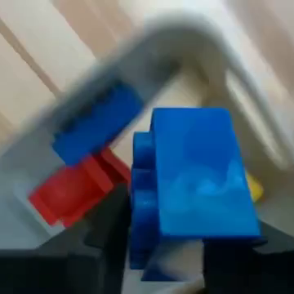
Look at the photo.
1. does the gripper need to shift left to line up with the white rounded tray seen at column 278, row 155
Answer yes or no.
no
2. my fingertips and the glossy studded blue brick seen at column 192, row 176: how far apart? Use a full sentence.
Right now, the glossy studded blue brick seen at column 192, row 176 is 4.8 centimeters from the gripper tips.
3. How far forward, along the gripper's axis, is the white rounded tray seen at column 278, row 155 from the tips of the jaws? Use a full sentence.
The gripper's remaining advance to be level with the white rounded tray seen at column 278, row 155 is 9.1 centimeters.
